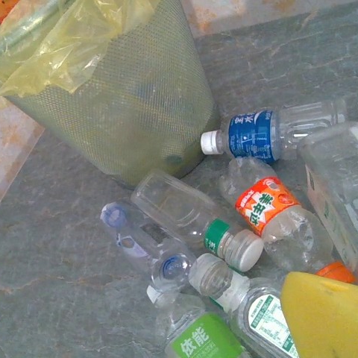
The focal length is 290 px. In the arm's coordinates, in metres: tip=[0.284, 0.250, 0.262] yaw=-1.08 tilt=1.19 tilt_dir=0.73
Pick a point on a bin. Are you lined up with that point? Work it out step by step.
Bin: at (110, 98)
Spot straight below the gripper: (265, 354)
Offset right in the picture: about -0.065 m
Offset up in the picture: about 0.211 m
Picture right, in the arm's axes = (cos(yaw), sin(yaw)) = (cos(-1.08), sin(-1.08)) = (0.471, -0.882)
Picture up, in the arm's axes = (-sin(yaw), cos(yaw)) = (0.882, 0.471)
Move = offset right * picture right + offset up * picture up = -0.065 * (0.471, -0.882) + 0.211 * (0.882, 0.471) = (0.155, 0.157) m
New position = tip + move = (0.284, 0.250) + (0.155, 0.157) = (0.439, 0.407) m
Distance to move = sqrt(0.155^2 + 0.157^2) = 0.221 m
Lined up (within 0.02 m)? 0.221 >= 0.02, so no
